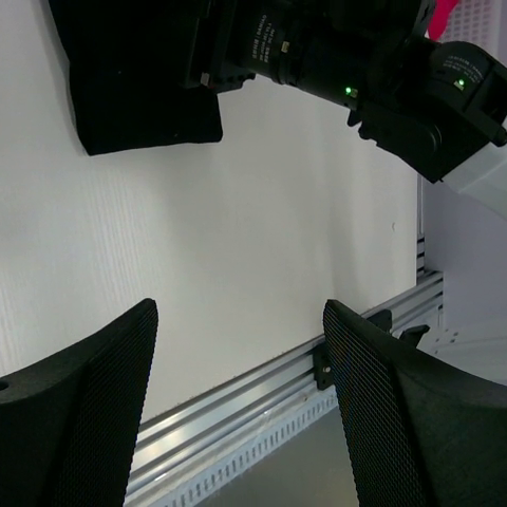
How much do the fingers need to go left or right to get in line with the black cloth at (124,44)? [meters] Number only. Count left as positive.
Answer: +0.100
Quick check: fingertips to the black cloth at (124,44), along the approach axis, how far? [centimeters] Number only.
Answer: 28.3
